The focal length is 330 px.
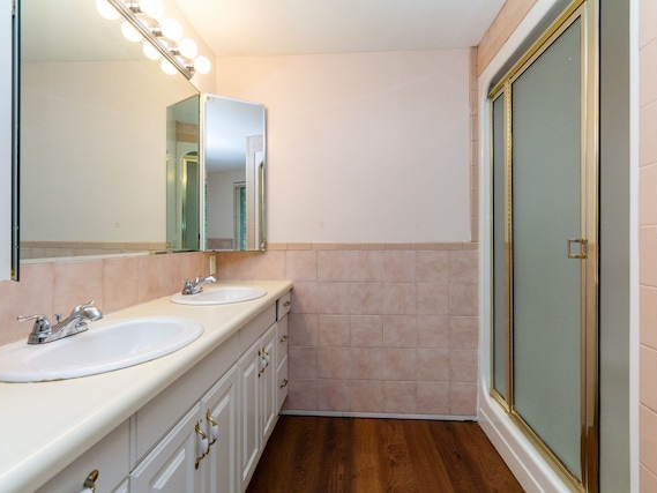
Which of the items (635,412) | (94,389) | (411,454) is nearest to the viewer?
(94,389)

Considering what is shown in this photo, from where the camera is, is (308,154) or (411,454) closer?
(411,454)

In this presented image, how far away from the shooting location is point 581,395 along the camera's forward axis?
1.22m

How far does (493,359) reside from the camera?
1.98m

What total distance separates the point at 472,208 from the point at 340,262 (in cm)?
90

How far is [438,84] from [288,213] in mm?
1253

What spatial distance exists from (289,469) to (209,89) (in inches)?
88.1

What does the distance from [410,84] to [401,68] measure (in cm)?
12

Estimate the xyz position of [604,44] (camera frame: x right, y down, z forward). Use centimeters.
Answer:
(92, -67, 111)

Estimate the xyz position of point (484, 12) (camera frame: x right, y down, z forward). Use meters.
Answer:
(0.83, -1.25, 1.76)

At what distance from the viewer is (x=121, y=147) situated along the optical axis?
134cm

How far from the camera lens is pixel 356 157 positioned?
6.91ft

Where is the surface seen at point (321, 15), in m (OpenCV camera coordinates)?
(-0.04, -1.25, 1.77)

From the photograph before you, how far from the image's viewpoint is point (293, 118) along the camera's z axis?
83.8 inches

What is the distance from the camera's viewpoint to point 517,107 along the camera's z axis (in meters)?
1.69

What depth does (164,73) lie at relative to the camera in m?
1.60

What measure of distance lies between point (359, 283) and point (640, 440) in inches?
54.9

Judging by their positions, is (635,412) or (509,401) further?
(509,401)

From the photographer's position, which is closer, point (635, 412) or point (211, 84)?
point (635, 412)

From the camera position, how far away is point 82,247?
1.14m

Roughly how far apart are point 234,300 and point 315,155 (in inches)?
44.1

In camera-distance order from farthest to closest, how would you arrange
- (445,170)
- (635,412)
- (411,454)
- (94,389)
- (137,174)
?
(445,170) > (411,454) > (137,174) > (635,412) > (94,389)

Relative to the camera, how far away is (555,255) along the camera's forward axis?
1.38 metres
